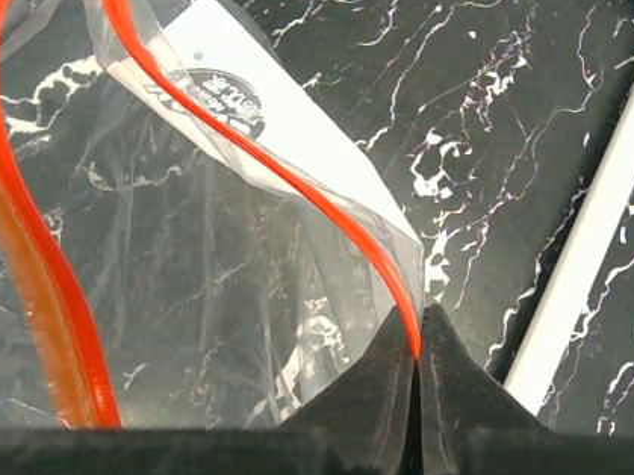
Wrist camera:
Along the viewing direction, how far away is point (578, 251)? 38.7 cm
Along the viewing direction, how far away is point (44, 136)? 35.9 cm
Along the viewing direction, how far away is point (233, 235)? 37.3 cm
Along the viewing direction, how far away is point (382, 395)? 9.3 cm
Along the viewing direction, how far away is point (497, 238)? 40.3 cm
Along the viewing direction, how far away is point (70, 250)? 36.0 cm
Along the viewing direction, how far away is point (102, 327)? 36.0 cm
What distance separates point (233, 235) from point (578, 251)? 20.6 cm
